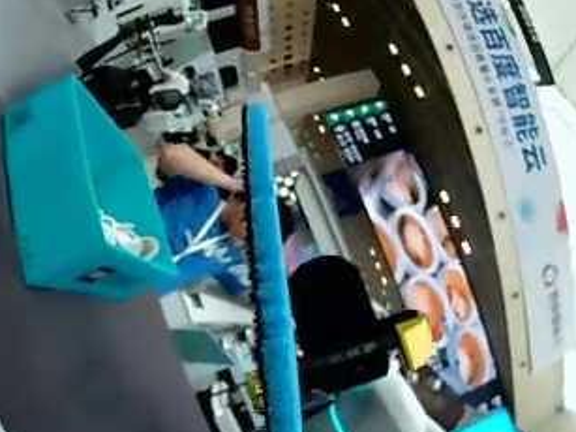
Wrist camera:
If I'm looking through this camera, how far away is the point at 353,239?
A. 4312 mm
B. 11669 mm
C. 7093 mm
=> C. 7093 mm
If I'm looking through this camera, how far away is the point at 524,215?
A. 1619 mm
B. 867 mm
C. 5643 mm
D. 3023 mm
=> C. 5643 mm
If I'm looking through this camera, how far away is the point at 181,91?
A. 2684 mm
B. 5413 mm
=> B. 5413 mm
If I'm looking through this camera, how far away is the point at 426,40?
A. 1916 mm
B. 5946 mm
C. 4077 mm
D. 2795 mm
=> B. 5946 mm
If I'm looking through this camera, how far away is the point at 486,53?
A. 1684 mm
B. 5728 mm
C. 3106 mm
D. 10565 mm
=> B. 5728 mm
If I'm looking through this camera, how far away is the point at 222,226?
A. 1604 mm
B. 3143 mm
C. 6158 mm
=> A. 1604 mm
